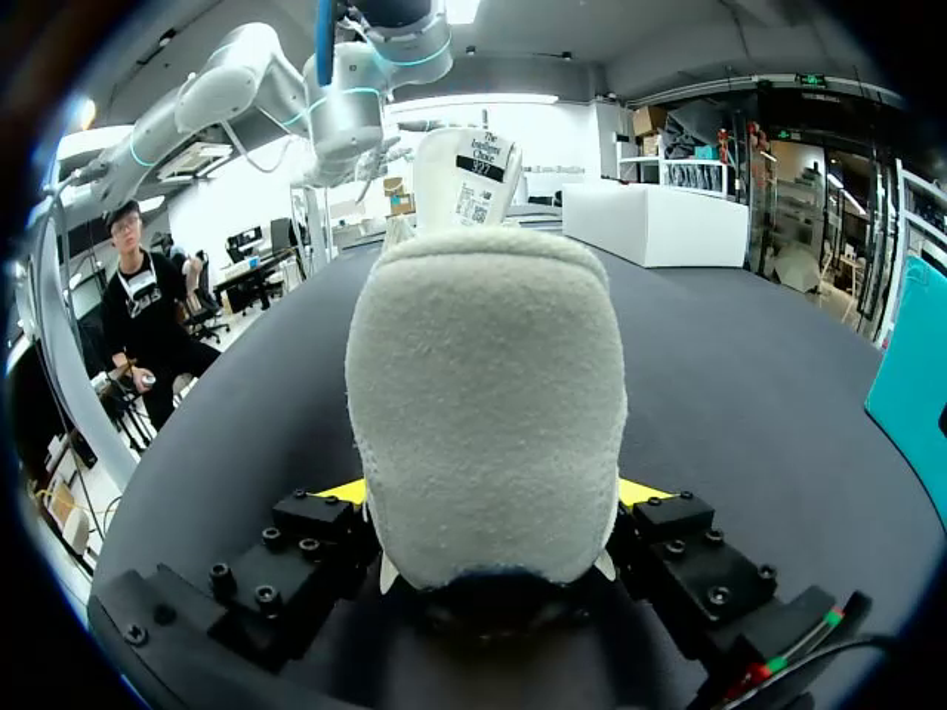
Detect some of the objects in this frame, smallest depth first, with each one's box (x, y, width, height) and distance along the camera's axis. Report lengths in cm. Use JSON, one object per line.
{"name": "white box", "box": [562, 180, 187, 88], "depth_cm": 43.6}
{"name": "black desk", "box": [213, 248, 80, 64], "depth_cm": 137.4}
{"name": "computer monitor", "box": [271, 217, 25, 36], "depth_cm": 176.6}
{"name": "cardboard box", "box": [642, 133, 18, 24], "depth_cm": 326.7}
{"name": "cardboard box", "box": [383, 178, 24, 20], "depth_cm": 371.9}
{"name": "cardboard box", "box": [391, 194, 25, 22], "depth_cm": 385.3}

